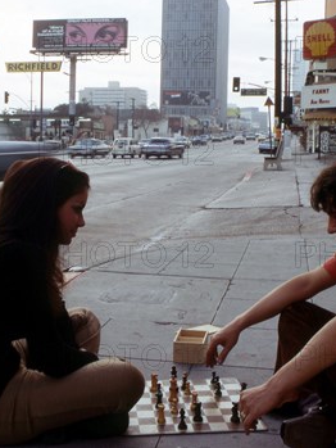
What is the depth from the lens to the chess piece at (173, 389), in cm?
327.1
